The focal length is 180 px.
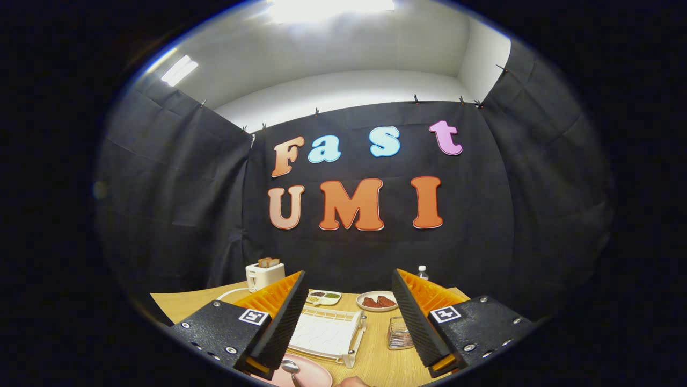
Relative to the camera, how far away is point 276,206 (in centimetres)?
104.4

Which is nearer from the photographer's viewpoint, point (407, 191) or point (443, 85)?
point (407, 191)

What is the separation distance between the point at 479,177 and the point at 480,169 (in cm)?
6.3

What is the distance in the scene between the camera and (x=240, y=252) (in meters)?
0.954

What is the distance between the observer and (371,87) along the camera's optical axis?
4.413 ft

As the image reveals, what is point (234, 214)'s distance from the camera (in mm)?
1008

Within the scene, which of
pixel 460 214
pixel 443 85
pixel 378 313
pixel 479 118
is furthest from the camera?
pixel 443 85

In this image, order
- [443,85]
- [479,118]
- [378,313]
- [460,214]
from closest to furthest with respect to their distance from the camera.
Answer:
[378,313] < [460,214] < [479,118] < [443,85]

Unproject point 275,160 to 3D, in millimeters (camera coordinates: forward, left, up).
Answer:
(1145, 523, 321)

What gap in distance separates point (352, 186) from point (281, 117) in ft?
3.825

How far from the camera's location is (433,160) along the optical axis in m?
0.866

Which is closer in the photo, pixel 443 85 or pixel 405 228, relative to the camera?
pixel 405 228

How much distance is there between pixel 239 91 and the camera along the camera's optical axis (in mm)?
1534

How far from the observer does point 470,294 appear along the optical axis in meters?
0.623

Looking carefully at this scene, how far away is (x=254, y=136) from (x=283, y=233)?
986 mm

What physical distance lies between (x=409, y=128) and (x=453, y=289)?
1.054 m

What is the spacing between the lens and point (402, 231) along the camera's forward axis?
820 mm

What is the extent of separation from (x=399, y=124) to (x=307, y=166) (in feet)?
2.139

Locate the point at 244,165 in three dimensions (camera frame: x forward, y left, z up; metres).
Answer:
(1.151, 0.795, 0.303)

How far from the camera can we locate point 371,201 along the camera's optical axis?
89.7 centimetres

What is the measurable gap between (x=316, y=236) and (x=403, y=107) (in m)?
1.107

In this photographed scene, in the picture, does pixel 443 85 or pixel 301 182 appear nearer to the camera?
pixel 301 182

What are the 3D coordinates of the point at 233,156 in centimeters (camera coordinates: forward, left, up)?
(105.8, 85.1, 37.5)
